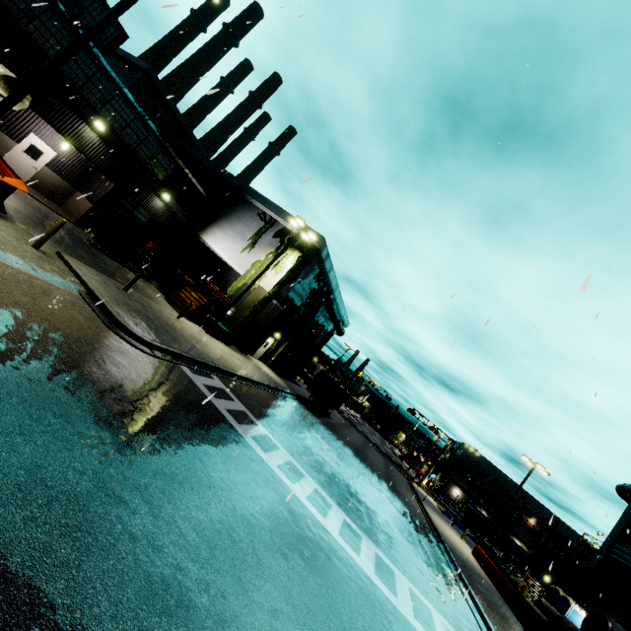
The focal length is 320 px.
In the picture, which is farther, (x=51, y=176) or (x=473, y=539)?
(x=473, y=539)

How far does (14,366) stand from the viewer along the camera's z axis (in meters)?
5.36

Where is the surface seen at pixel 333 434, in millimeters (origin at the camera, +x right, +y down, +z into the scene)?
(1642, 10697, 28406)

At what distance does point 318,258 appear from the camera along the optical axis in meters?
25.9

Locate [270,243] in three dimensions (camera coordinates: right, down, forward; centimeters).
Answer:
(-356, -576, 2506)

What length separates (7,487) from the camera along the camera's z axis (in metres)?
3.62

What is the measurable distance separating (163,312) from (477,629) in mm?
19265

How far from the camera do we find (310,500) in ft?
34.1

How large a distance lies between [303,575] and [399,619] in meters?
3.72

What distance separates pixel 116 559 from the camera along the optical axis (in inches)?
152

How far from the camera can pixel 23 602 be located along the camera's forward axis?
2881mm

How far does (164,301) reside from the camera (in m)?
20.3

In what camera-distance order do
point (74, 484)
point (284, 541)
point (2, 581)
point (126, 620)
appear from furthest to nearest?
1. point (284, 541)
2. point (74, 484)
3. point (126, 620)
4. point (2, 581)

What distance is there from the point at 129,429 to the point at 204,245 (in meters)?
27.0

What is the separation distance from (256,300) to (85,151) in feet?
42.8

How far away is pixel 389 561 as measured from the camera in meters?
11.2

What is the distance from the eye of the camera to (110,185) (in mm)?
20062

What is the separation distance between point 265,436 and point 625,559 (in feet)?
114

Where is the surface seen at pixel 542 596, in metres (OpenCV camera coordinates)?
(21.11, 26.15, 29.31)

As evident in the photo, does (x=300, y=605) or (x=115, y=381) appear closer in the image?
(x=300, y=605)

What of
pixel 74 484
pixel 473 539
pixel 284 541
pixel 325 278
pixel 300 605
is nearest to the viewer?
pixel 74 484

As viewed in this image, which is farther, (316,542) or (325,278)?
(325,278)

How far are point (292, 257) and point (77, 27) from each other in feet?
51.7
